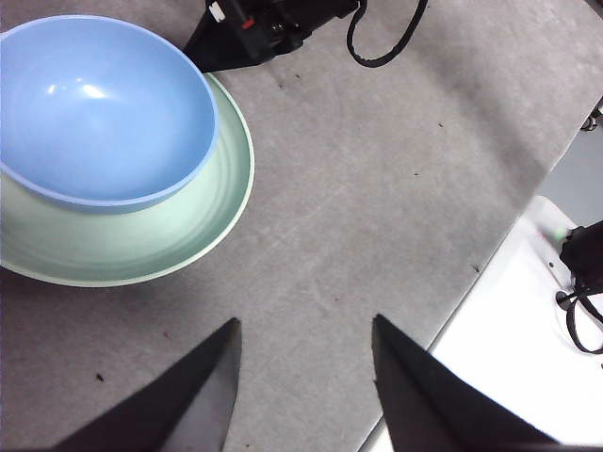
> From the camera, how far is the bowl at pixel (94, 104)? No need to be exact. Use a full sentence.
The distance between the lens and the bowl at pixel (94, 104) is 0.29 m.
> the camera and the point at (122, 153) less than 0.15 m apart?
no
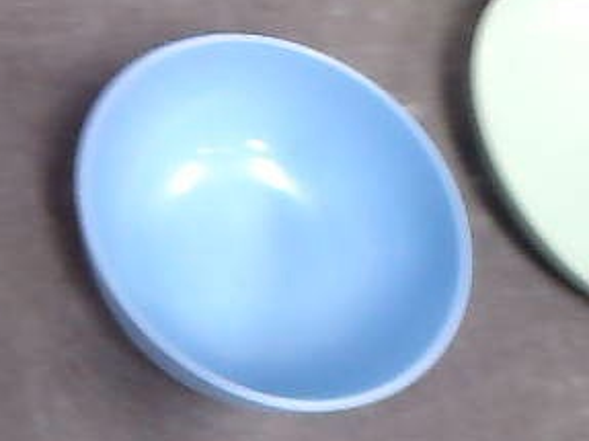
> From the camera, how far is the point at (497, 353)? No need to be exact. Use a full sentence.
The distance between the lens and the point at (497, 353) is 0.39 m.
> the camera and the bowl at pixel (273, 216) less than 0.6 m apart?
yes
